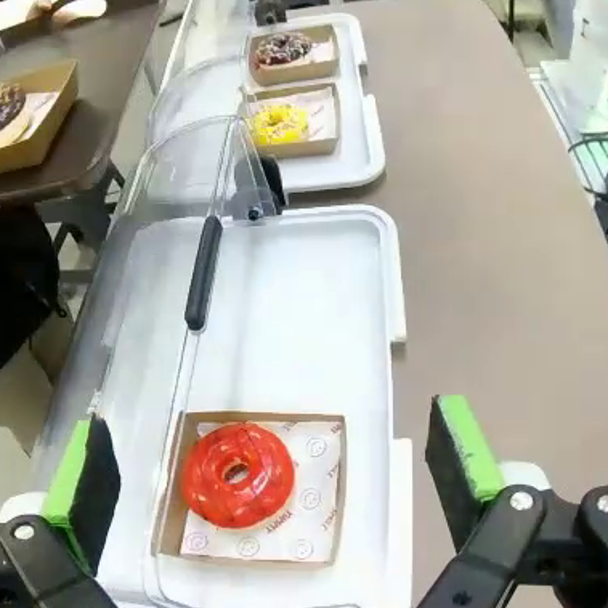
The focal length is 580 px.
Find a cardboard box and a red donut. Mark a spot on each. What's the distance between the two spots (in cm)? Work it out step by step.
Cardboard box: at (23, 153), depth ≈ 43.8 cm
Red donut: at (238, 474), depth ≈ 46.4 cm
Difference in the image plane ≈ 31.5 cm
Depth difference = 46.4 - 43.8 = 2.6 cm
Straight-line distance = √(difference in the image plane² + depth difference²) = √(31.5² + 2.6²) = 31.6 cm
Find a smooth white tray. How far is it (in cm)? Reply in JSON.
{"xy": [305, 320], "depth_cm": 57.2}
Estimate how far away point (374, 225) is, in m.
0.61
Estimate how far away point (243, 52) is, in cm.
66.1
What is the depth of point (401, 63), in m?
0.86
